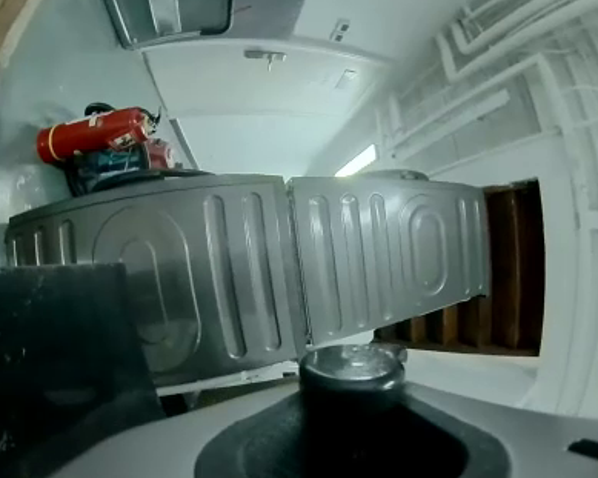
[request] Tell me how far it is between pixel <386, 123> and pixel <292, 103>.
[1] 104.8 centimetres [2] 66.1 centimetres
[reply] 1
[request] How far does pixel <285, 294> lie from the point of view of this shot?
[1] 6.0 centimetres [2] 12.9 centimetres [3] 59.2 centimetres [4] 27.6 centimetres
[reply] 3
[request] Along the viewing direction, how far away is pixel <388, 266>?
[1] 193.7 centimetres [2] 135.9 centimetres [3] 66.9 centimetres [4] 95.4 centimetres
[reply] 3
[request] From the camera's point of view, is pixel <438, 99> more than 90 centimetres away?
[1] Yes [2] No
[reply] 1
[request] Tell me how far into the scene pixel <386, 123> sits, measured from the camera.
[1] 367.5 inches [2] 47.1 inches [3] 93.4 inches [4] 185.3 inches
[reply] 3
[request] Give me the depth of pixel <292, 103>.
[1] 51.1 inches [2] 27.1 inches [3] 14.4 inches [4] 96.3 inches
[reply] 4
